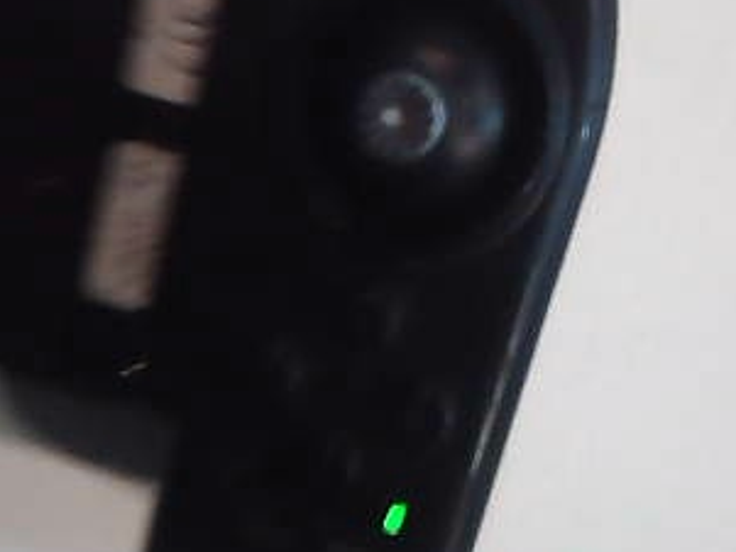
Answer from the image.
How far away from the viewer does the point at (18, 414) sit (millimeters)?

177

Compute the depth of the point at (622, 111) in camera coordinates. (in millimeters)

159

What's the camera depth reading for the point at (556, 360) (millimeters)?

165

How much distance separates the camera from the point at (649, 67) (millimeters)?

157

Checking: how far is the point at (722, 272) from my camera right now (millimeters)?

162

From the viewpoint of this shot, is the point at (666, 206) under 70 mm away?

nope

